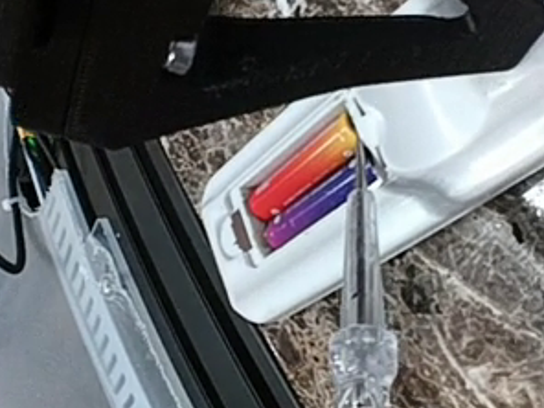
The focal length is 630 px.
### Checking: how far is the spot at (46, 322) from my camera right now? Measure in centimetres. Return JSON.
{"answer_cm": 36.2}

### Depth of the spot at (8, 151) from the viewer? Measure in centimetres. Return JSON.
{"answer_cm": 39.7}

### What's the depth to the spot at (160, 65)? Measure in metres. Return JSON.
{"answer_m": 0.083}

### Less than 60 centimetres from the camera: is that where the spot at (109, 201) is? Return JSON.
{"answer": true}

